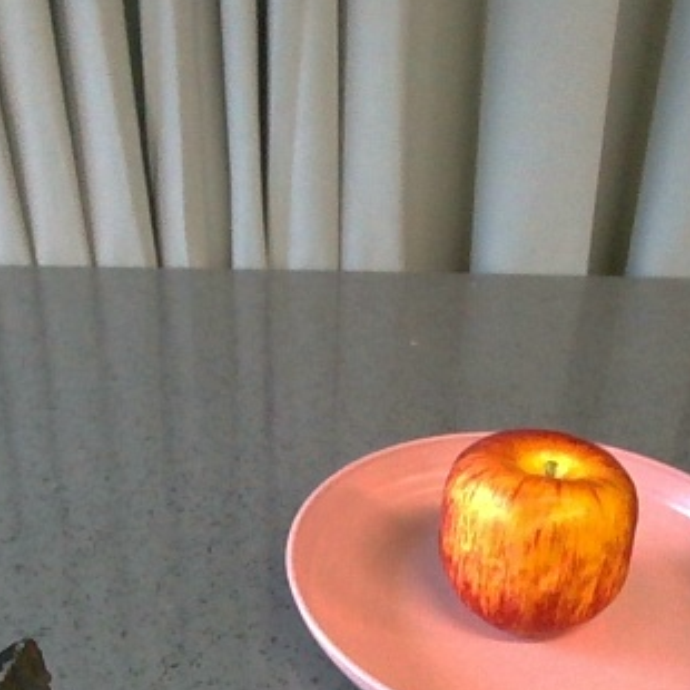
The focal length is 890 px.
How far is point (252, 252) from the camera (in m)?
0.712
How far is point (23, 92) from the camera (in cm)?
63.9
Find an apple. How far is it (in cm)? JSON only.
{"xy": [537, 501], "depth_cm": 29.5}
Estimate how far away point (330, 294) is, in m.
0.673
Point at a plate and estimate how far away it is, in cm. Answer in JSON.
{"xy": [675, 675], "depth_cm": 31.3}
